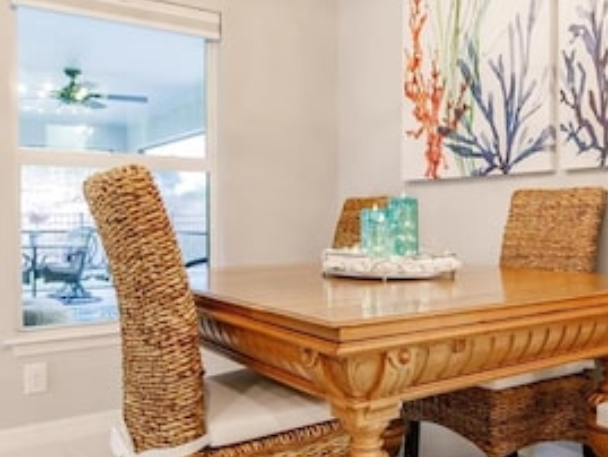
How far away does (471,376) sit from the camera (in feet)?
4.22

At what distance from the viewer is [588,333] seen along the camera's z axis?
1.41 meters

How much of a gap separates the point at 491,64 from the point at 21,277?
227 cm

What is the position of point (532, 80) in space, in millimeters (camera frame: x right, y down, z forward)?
(920, -595, 2424)

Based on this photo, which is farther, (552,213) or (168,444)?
(552,213)

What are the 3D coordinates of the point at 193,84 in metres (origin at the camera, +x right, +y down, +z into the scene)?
(-0.55, -0.76, 3.58)

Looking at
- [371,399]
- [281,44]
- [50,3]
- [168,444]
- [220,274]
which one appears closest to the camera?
[371,399]

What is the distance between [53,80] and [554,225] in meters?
2.40

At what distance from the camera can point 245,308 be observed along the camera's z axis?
1.36 m

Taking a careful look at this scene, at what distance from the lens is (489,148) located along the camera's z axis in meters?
2.66

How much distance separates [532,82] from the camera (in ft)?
7.95

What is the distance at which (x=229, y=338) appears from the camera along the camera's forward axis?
62.0 inches

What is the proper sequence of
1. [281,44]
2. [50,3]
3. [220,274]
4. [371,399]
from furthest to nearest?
[281,44], [50,3], [220,274], [371,399]

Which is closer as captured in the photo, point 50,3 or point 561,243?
point 561,243

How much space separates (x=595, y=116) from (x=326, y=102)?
1893 mm

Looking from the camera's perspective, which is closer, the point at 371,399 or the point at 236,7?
the point at 371,399

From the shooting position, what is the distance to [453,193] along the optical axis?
2940 mm

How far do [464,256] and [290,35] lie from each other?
5.43 feet

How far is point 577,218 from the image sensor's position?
213cm

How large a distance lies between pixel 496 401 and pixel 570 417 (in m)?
0.30

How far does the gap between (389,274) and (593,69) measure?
46.5 inches

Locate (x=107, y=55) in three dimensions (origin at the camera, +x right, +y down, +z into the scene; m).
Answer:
(-0.92, -0.85, 3.40)

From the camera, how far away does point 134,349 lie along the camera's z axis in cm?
151
